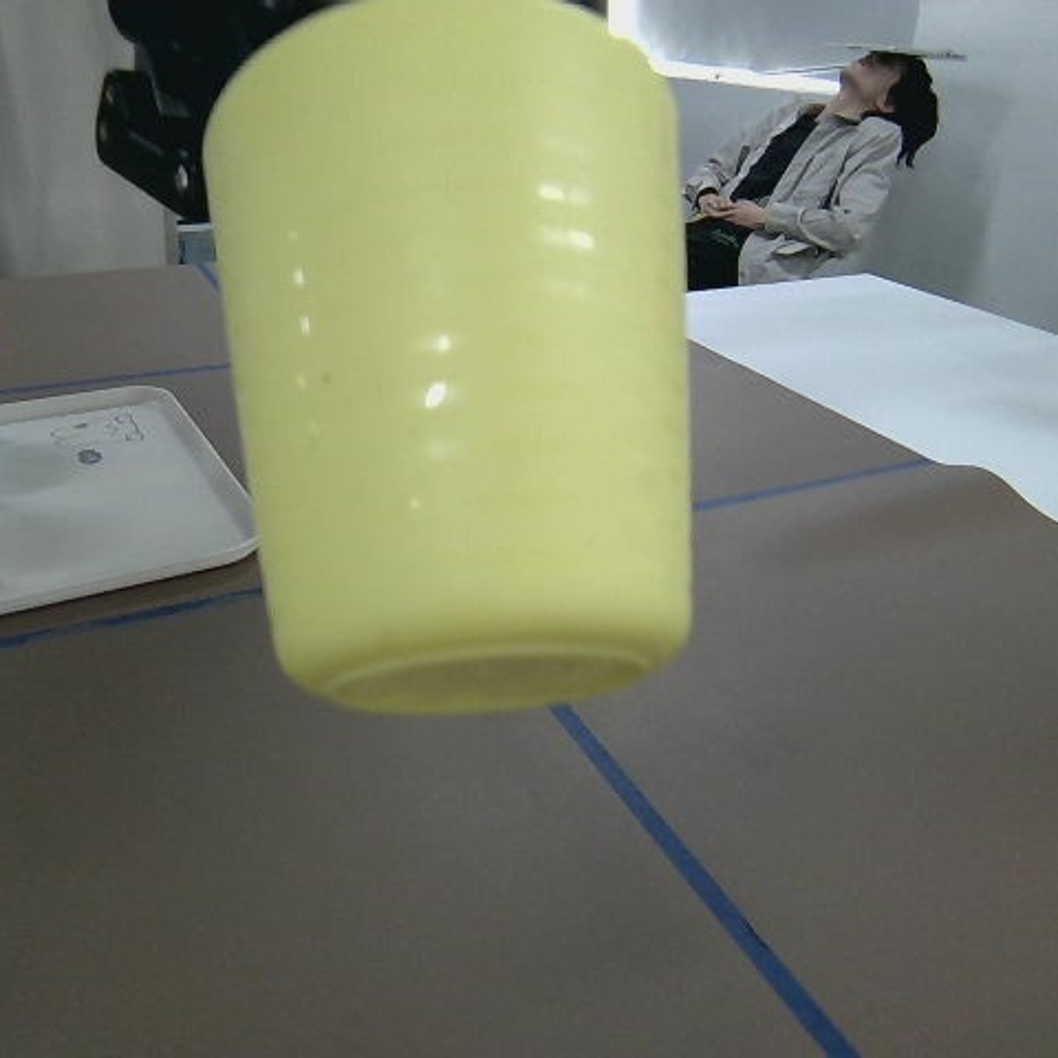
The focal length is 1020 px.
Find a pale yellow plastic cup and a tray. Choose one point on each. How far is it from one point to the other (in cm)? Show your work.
Pale yellow plastic cup: at (446, 175), depth ≈ 14.2 cm
Tray: at (113, 494), depth ≈ 69.6 cm
Difference in the image plane ≈ 22.6 cm
Depth difference = 69.6 - 14.2 = 55.4 cm
Distance = √(difference in the image plane² + depth difference²) = √(22.6² + 55.4²) = 59.8 cm
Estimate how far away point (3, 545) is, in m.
0.63
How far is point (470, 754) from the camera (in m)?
0.47
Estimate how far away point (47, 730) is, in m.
0.48
